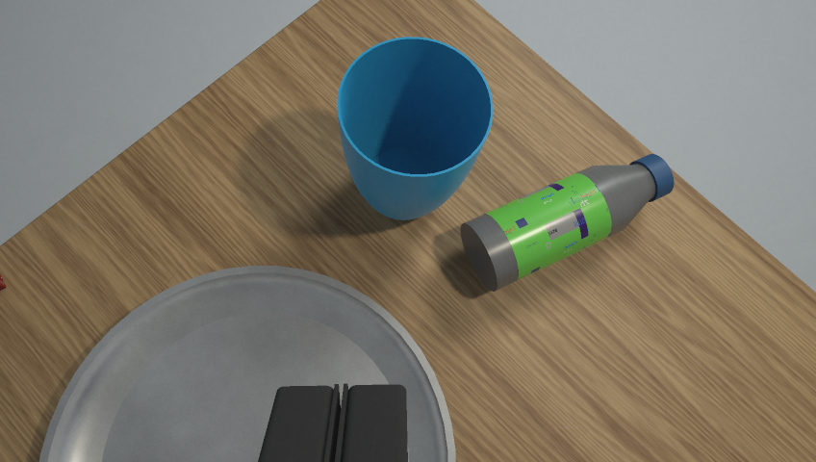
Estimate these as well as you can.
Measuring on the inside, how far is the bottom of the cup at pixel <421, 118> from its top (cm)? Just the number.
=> 10.9
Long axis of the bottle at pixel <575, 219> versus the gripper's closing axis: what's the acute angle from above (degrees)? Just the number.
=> 25
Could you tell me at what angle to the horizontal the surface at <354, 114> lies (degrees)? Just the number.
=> 86
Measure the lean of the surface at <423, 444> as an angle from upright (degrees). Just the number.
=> 65
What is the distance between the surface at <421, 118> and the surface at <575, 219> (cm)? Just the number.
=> 11.9
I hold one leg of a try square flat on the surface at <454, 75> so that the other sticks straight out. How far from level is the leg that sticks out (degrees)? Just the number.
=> 1
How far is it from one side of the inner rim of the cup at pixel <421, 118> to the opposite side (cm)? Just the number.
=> 7.9
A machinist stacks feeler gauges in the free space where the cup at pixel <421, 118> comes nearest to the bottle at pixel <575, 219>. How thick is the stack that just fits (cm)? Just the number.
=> 1.8
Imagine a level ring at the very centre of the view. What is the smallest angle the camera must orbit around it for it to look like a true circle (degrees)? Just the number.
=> 18
